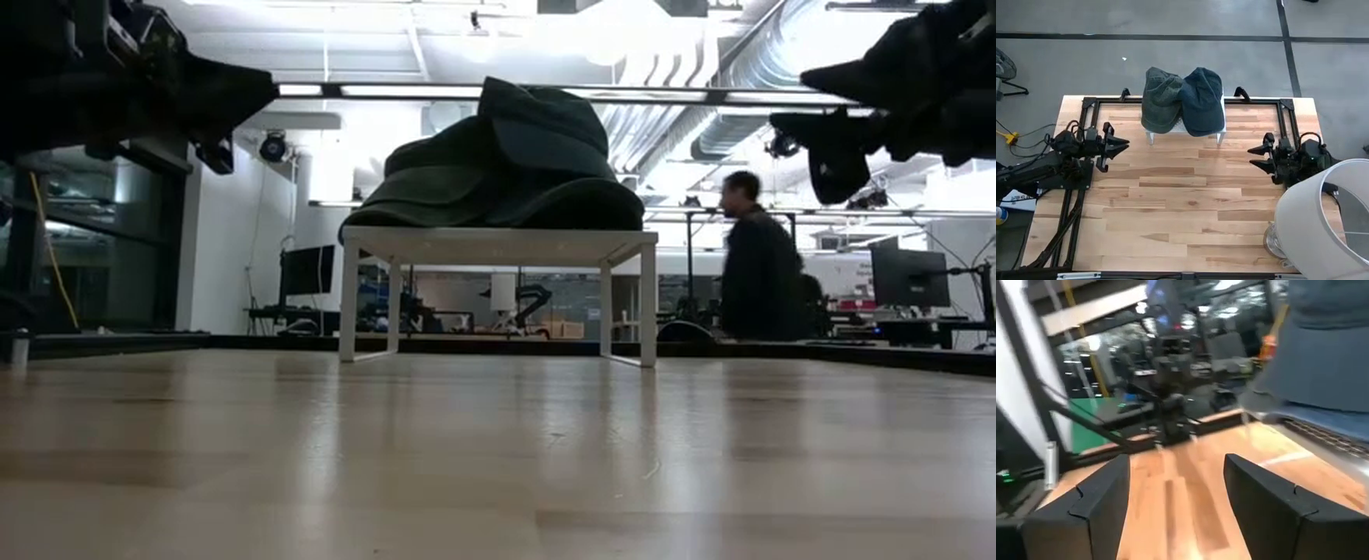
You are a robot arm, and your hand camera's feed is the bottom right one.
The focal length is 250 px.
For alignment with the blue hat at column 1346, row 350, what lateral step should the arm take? Right 15.8 centimeters
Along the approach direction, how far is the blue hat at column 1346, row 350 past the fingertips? Approx. 13.4 centimeters
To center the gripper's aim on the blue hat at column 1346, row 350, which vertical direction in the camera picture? Up
